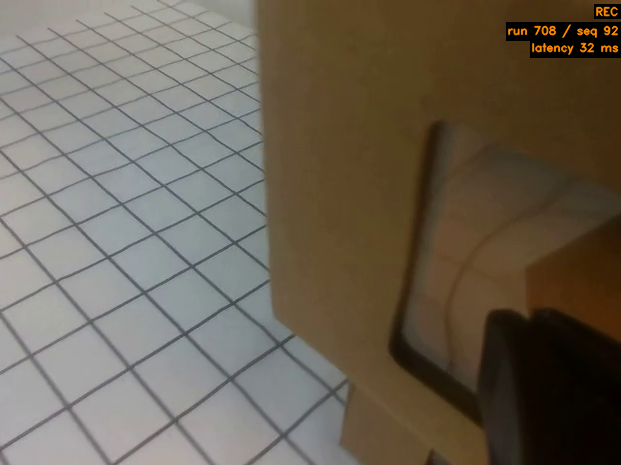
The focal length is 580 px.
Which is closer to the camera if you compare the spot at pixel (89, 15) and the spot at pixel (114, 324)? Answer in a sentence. For the spot at pixel (89, 15) versus the spot at pixel (114, 324), closer to the camera is the spot at pixel (114, 324).
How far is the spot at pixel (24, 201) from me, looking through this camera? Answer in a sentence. The camera sees the spot at pixel (24, 201) at a depth of 482 millimetres.
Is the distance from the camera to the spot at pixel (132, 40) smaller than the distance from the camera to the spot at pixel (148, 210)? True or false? False.
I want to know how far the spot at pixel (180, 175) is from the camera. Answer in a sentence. The distance between the lens and the spot at pixel (180, 175) is 520 millimetres.
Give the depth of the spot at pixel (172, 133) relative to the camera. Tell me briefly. The spot at pixel (172, 133) sits 575 millimetres from the camera.
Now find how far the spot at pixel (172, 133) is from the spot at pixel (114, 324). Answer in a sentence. The distance separating the spot at pixel (114, 324) and the spot at pixel (172, 133) is roughly 244 millimetres.
